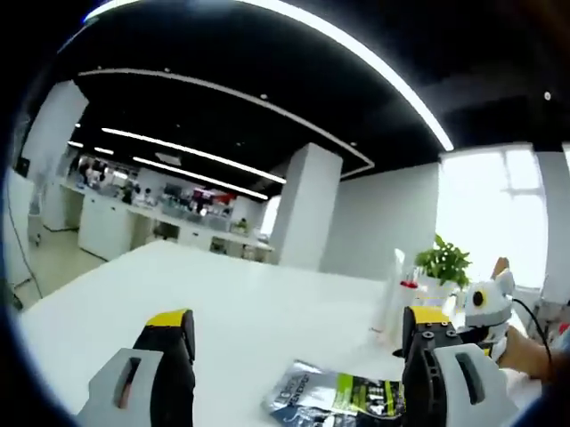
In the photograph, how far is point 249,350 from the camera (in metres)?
0.209

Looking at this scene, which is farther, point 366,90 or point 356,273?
point 356,273

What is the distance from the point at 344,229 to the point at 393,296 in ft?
11.395

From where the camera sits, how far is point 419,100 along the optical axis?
1260 millimetres

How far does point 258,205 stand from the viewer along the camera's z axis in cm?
542.9

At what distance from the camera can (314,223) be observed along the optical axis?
2948 mm

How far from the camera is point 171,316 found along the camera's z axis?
0.264ft

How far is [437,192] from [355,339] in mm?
2705

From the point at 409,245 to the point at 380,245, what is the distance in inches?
20.93

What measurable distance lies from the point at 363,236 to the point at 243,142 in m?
2.951

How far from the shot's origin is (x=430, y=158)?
2.257 metres

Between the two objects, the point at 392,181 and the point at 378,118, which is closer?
the point at 378,118

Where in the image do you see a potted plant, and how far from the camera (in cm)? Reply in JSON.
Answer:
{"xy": [448, 262], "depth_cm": 74.7}

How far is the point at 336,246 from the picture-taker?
3.733 m

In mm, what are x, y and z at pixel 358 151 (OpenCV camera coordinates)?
(1092, -1251, 2935)

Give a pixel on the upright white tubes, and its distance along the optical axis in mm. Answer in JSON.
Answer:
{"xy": [393, 298], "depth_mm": 280}

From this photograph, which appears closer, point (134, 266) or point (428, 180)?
point (134, 266)

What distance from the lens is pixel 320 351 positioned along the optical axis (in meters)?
0.243

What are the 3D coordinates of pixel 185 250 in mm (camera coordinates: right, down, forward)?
(-479, 113, 727)
